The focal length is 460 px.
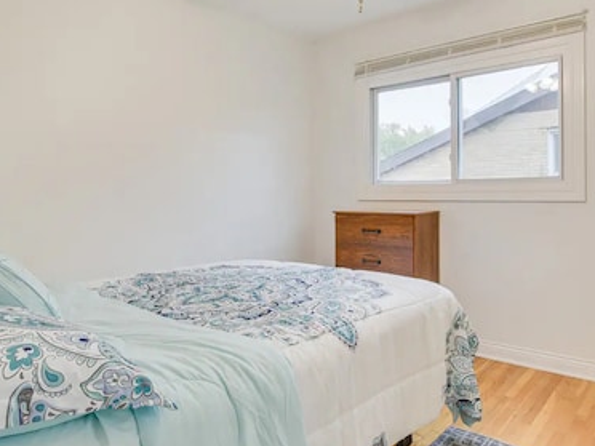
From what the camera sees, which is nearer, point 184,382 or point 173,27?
point 184,382

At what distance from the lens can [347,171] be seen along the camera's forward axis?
3.82 meters

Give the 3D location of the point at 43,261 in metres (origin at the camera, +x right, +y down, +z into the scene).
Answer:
(-1.34, 0.19, 2.59)

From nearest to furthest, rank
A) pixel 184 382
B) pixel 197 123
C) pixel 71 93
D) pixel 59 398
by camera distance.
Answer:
pixel 59 398 → pixel 184 382 → pixel 71 93 → pixel 197 123

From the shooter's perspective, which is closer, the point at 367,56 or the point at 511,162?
the point at 511,162

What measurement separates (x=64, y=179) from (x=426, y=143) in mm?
2424

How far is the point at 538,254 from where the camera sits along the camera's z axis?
9.26 feet

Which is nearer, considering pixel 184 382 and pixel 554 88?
pixel 184 382

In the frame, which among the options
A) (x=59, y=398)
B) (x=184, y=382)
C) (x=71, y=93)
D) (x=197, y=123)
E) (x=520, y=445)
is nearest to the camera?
(x=59, y=398)

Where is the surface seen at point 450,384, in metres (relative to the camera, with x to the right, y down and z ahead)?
(0.63, 0.65, 1.91)

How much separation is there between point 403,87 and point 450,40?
0.51m

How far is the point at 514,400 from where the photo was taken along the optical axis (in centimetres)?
243

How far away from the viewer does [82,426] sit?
910mm

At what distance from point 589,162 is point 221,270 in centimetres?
219

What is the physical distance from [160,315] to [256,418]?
0.60 meters

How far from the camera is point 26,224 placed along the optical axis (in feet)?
8.30

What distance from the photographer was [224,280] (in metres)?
2.12

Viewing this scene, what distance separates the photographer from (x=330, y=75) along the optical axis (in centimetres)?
389

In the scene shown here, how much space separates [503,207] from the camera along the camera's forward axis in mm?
2955

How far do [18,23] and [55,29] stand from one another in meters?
0.18

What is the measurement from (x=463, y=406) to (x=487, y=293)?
1.32 metres

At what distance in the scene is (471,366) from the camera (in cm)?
195

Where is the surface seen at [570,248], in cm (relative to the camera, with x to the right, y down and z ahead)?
(165, 15, 270)
